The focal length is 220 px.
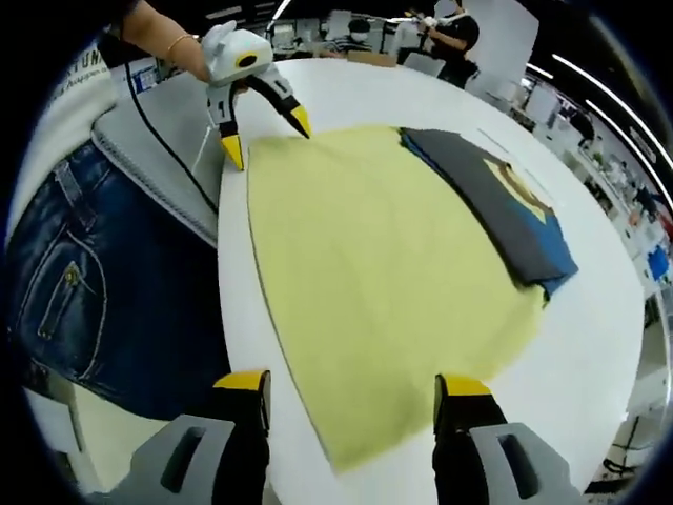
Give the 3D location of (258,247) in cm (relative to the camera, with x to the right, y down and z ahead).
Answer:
(-7.4, -1.9, 17.3)

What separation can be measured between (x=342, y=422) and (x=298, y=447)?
3.3 centimetres

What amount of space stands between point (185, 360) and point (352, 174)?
26.7 cm

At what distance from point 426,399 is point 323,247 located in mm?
137

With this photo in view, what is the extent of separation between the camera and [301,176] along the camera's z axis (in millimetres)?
224

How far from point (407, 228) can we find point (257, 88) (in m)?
0.27

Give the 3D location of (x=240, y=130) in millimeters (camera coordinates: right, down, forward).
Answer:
(-183, -237, 291)

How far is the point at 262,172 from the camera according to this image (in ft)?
0.74

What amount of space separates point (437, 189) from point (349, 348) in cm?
20.0

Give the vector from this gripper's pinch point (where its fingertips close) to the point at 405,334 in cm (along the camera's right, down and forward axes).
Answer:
(2.8, -1.2, 1.9)

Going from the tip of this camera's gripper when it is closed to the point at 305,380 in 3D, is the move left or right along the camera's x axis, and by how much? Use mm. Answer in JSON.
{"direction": "left", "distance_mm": 38}

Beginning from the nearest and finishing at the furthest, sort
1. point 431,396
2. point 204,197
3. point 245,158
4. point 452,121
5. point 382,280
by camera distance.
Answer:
point 431,396 → point 382,280 → point 204,197 → point 245,158 → point 452,121

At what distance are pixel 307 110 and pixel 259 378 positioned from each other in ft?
1.43

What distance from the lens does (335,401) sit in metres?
0.12

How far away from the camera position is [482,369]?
5.30 inches

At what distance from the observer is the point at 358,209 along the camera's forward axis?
7.96 inches

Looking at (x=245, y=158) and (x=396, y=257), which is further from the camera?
(x=245, y=158)

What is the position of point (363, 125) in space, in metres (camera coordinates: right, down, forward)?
(0.025, -0.239, 0.311)

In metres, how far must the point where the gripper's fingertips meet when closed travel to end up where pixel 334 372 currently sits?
0.02

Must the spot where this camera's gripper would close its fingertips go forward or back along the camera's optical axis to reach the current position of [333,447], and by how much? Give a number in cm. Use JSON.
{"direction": "back", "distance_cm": 2.4}

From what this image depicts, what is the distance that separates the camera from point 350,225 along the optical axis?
0.19 meters

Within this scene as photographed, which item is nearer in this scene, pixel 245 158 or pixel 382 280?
pixel 382 280

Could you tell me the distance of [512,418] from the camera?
0.371 feet

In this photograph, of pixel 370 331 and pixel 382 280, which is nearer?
pixel 370 331

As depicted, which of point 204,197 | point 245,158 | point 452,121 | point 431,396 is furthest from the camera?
point 452,121

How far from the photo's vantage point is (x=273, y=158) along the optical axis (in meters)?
0.24

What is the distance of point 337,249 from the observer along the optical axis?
0.18 meters
